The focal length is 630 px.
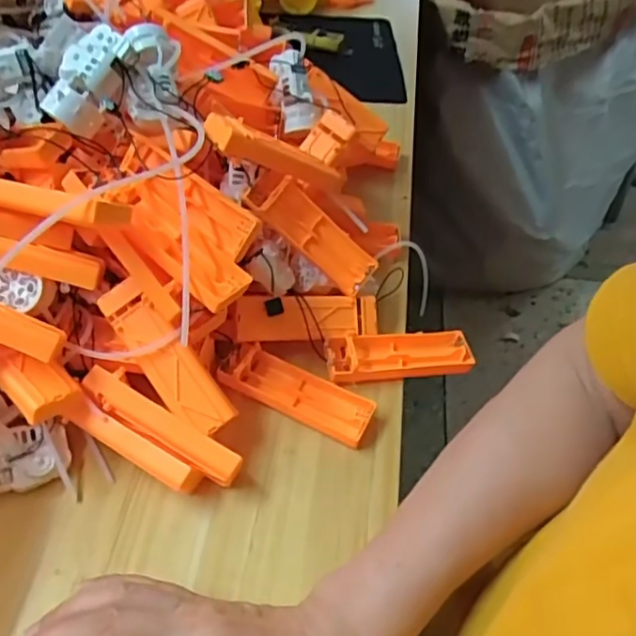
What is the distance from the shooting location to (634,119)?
1265 mm

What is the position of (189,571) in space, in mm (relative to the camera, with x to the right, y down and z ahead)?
(-75, 147, 364)

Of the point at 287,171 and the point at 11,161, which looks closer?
the point at 11,161

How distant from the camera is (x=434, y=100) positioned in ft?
3.75

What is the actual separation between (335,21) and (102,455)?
0.75 metres

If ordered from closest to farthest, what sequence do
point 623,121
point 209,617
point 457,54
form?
point 209,617, point 457,54, point 623,121

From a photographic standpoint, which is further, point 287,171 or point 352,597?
point 287,171

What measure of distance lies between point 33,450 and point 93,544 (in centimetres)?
6.9

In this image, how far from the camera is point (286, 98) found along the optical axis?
0.50 meters

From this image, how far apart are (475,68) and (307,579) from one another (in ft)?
3.29

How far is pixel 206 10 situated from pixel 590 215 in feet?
3.61

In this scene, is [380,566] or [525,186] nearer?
[380,566]

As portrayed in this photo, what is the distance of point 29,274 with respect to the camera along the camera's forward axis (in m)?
0.38

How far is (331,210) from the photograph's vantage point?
1.705ft

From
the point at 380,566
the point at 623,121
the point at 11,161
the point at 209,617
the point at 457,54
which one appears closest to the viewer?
the point at 209,617

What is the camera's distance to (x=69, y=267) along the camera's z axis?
0.38m

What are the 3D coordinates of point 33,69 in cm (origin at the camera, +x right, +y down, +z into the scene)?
(-18.1, -15.7, 39.4)

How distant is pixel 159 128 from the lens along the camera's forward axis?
405 millimetres

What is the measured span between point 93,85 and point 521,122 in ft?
3.23

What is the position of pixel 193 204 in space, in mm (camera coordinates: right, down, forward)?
(-81, -74, 405)

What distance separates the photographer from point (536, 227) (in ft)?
4.34

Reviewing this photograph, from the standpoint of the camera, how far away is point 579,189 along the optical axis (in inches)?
50.29

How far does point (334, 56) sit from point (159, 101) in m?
0.48
